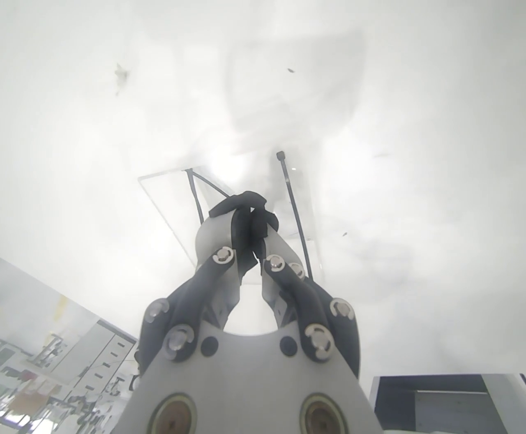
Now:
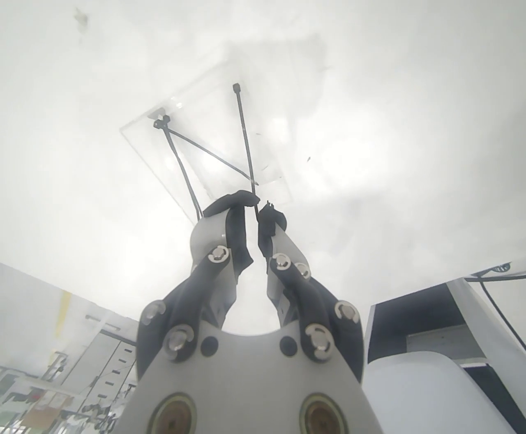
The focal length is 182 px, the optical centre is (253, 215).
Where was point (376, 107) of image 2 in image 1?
[438, 197]
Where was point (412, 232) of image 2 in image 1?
[454, 319]
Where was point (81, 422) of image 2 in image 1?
[66, 411]
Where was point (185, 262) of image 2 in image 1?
hidden
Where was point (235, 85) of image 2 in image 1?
[279, 153]
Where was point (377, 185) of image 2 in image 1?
[422, 269]
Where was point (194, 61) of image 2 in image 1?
[238, 124]
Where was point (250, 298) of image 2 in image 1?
hidden
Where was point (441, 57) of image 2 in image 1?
out of view
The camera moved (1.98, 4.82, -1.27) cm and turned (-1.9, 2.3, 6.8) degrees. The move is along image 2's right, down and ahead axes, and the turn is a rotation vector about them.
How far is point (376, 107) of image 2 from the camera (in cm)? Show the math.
In image 1: (438, 197)
Lens distortion: small
Without the rotation = (438, 197) rotated by (1.9, -2.3, -6.8) degrees = (421, 171)
Disparity in y = 171 - 107 = 64 px
Pixels from centre = 171 - 215 = -44 px
Depth = (focal length * move down - pixels from centre * move ahead) / disparity = (182 * 4.82 - (-44) * (-1.27)) / 64 = (877.24 - 55.88) / 64 = 821.36 / 64 = 12.8 cm
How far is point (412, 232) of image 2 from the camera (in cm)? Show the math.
In image 1: (454, 319)
Lens distortion: small
Without the rotation = (454, 319) rotated by (1.9, -2.3, -6.8) degrees = (445, 284)
Disparity in y = 284 - 232 = 52 px
Pixels from centre = 284 - 215 = 69 px
Depth = (focal length * move down - pixels from centre * move ahead) / disparity = (182 * 4.82 - 69 * (-1.27)) / 52 = (877.24 - (-87.63)) / 52 = 964.87 / 52 = 18.6 cm
